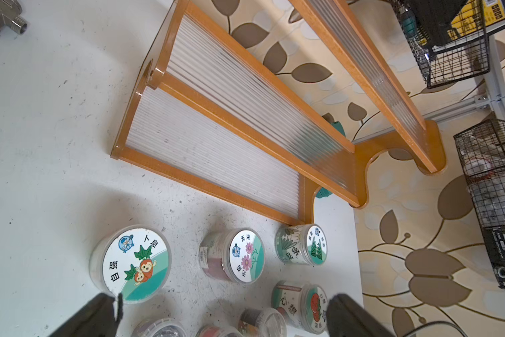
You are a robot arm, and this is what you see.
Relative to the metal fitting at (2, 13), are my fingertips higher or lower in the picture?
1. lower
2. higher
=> 1
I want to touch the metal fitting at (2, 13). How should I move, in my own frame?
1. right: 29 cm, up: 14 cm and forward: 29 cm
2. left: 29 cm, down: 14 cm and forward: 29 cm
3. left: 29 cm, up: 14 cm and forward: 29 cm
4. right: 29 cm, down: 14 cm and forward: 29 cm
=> 3
